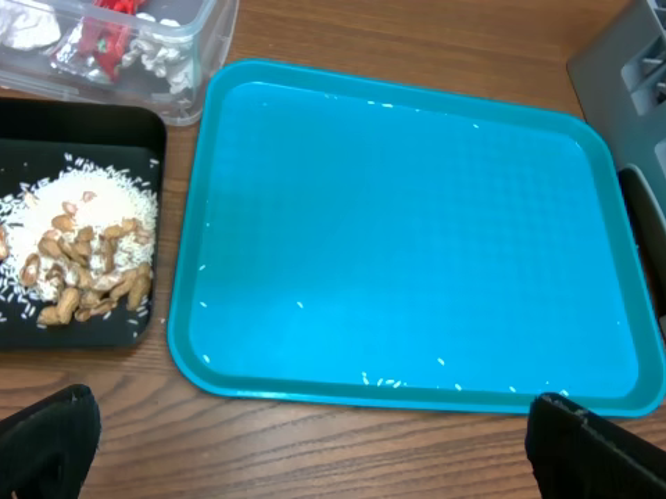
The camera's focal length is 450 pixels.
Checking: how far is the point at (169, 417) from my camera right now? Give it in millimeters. 304 mm.
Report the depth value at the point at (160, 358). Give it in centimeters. 31.7 cm.
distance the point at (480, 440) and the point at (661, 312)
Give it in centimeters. 22.8 cm.
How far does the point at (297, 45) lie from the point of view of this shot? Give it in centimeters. 45.8 cm.
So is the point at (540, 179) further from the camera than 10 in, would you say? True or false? True.
